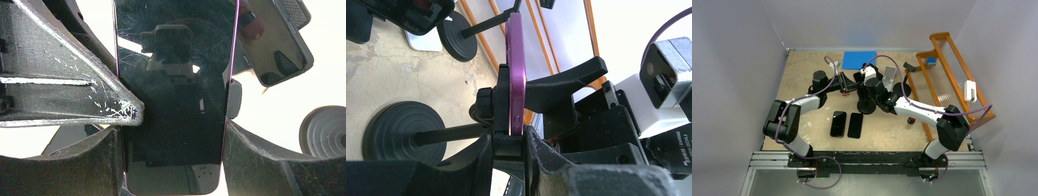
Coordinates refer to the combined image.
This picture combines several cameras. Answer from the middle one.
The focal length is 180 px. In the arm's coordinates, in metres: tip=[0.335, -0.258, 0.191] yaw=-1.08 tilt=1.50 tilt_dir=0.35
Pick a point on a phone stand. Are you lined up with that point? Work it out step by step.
Phone stand: pixel (399, 130)
Going straight down, the gripper lands at: (390, 154)
Gap right in the picture ≈ -0.002 m
Gap up in the picture ≈ 0.030 m
Picture right, in the arm's axes = (cos(yaw), sin(yaw)) = (cos(-1.08), sin(-1.08)) = (0.471, -0.882)
Picture up, in the arm's axes = (-sin(yaw), cos(yaw)) = (0.882, 0.471)
Move = gap right · picture right + gap up · picture up = -0.002 · (0.471, -0.882) + 0.030 · (0.882, 0.471) = (0.026, 0.016) m
Goal = tip + move = (0.335, -0.258) + (0.026, 0.016) = (0.361, -0.242) m
Distance to move = √(0.026² + 0.016²) = 0.031 m
Lined up (within 0.02 m)? 0.031 ≥ 0.02, so no
